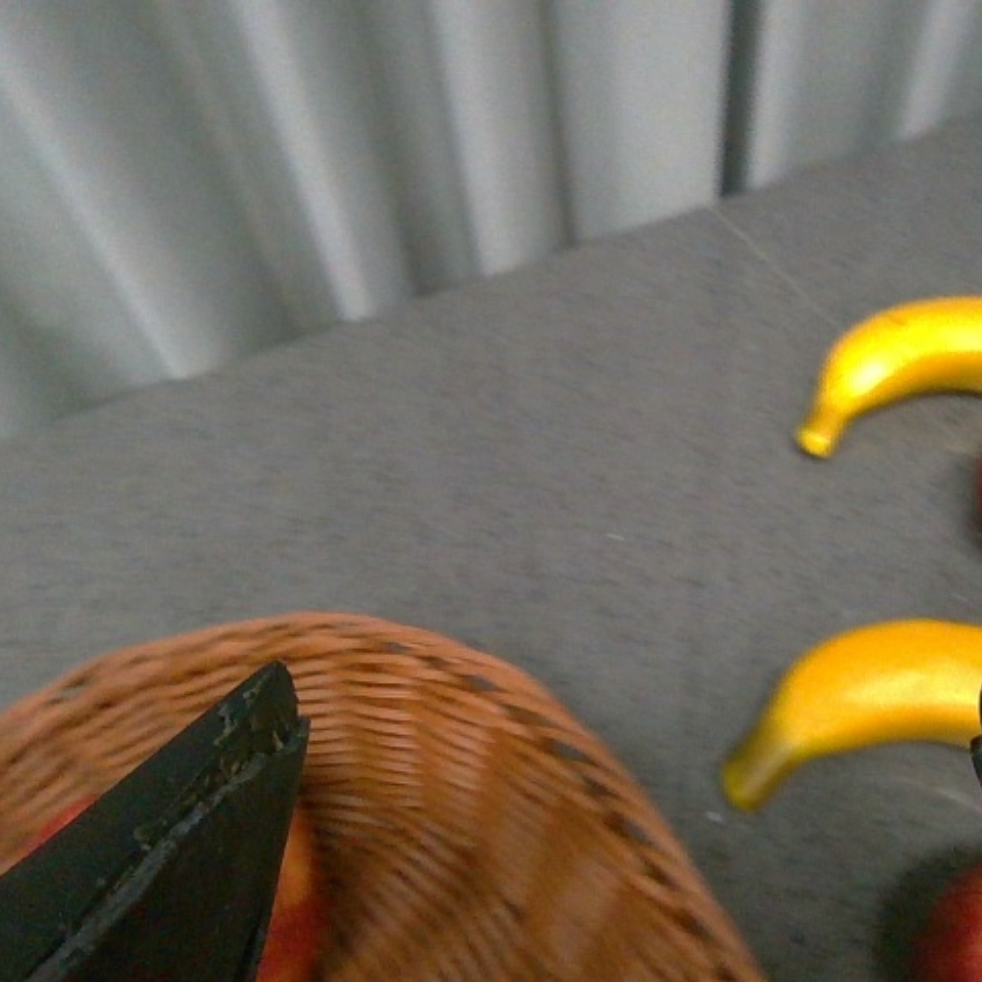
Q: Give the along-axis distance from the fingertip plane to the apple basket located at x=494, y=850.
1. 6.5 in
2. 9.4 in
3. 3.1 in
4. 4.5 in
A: 3
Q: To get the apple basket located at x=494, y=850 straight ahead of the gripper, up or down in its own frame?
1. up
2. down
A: 2
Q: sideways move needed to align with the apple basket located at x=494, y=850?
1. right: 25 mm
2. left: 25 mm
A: 2
